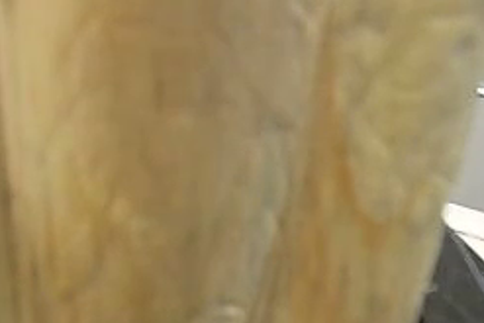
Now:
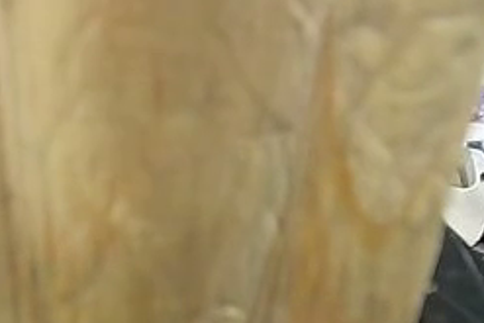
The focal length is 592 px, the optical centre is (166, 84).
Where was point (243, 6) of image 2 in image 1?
moved
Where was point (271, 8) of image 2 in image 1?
moved
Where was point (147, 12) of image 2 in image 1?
moved
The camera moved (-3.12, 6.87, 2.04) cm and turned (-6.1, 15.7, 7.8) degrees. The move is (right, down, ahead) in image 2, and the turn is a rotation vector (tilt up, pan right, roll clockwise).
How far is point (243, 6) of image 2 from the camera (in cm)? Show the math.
Match in image 1: it moved, so can't triangulate
Depth by eye ≈ 4.6 cm
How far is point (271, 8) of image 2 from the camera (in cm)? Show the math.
Match in image 1: it moved, so can't triangulate
Depth by eye ≈ 4.6 cm
